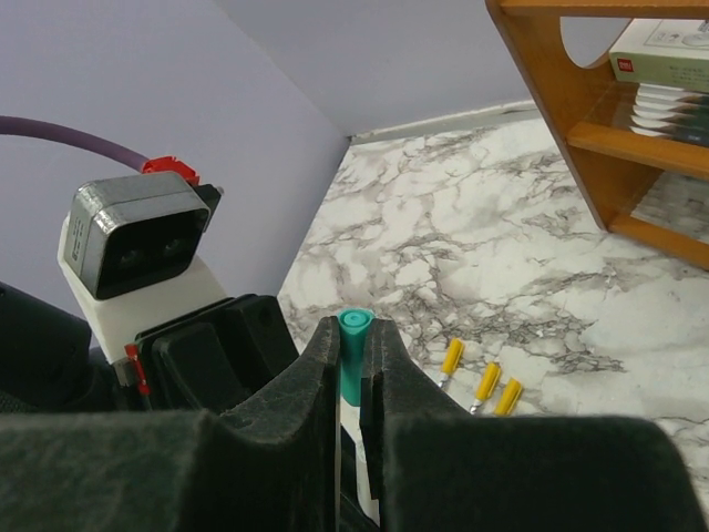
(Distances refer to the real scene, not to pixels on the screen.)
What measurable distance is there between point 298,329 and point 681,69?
572 millimetres

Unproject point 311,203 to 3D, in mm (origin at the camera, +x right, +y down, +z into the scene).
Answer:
(-80, -118, 918)

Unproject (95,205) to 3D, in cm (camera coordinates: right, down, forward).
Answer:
(-8.6, -2.0, 16.5)

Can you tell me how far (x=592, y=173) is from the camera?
0.43 meters

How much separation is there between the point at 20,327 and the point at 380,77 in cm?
66.6

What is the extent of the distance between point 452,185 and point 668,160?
0.37 m

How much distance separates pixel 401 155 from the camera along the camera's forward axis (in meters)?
0.79

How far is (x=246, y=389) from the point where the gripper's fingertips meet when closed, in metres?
0.07

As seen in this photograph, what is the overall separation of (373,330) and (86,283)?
115mm

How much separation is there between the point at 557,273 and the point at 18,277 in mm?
639

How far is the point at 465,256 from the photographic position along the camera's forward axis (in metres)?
0.60

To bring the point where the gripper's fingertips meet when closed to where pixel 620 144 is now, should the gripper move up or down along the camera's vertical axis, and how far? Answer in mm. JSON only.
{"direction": "up", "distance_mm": 112}

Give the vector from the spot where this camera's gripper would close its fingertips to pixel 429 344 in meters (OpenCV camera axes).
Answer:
(0.088, 0.074, 0.423)

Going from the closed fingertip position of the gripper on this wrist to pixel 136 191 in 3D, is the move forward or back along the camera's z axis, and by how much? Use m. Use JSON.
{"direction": "forward", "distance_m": 0.027}

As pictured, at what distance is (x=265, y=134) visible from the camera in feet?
2.76

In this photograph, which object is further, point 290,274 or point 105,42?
point 290,274

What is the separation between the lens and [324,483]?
67 mm

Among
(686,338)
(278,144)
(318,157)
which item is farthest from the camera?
(318,157)

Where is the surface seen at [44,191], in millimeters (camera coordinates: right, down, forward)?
(-387, -94, 621)

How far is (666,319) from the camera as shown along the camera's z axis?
1.373 ft

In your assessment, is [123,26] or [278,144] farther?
[278,144]

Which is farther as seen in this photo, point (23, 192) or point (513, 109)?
point (513, 109)

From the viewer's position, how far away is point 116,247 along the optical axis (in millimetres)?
170

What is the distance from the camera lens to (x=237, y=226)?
0.81m

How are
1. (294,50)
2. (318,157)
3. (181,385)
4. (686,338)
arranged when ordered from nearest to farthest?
(181,385)
(686,338)
(294,50)
(318,157)

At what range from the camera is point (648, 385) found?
40.3cm

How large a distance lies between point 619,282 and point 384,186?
409 mm
